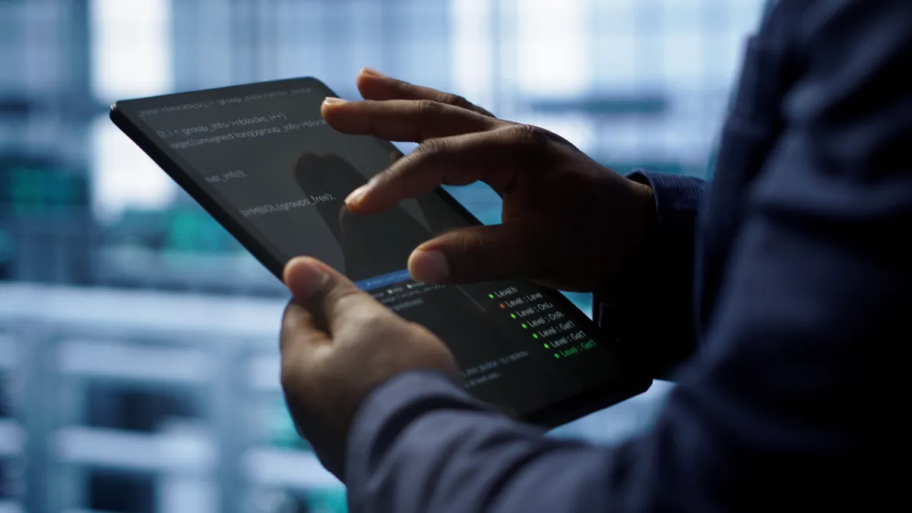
which of the surface at [574, 267] and the surface at [904, 419] does the camera see from farther away
The surface at [574, 267].
What distance separates the tablet at [307, 216] from the camera?
56.6 cm.
What's the depth of the surface at [498, 328] in this frame?
56.5 cm.
What's the camera depth reading for the surface at [628, 191]?
64.7 cm.
